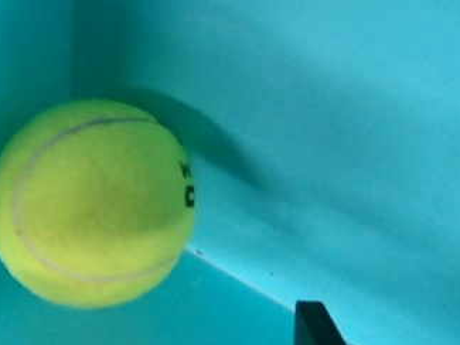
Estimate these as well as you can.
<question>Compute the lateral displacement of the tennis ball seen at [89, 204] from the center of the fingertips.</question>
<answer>From here, 0.5 in to the left.</answer>
